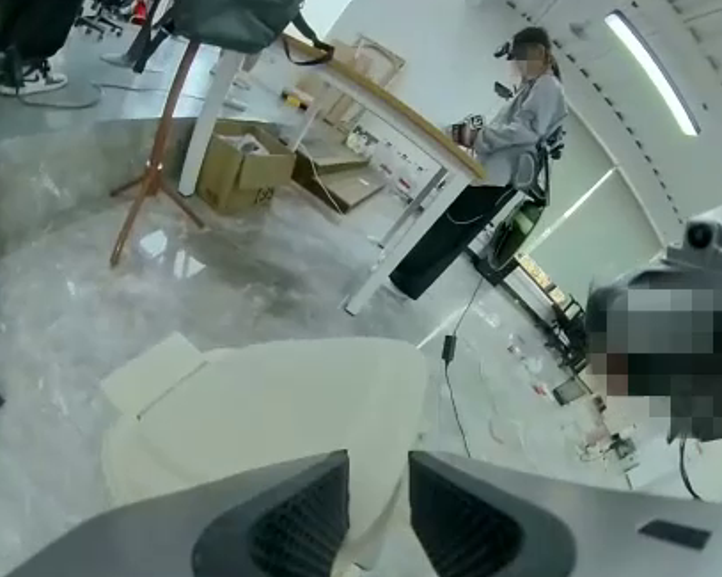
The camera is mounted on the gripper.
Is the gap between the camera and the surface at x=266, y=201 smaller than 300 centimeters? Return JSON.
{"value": true}
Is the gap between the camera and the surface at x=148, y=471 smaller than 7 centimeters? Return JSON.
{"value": false}
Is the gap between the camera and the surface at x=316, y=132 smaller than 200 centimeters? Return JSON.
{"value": false}
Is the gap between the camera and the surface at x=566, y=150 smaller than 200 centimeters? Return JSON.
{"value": false}
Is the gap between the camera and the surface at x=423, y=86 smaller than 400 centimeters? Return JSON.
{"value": true}
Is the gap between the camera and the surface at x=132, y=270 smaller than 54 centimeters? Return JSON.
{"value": false}
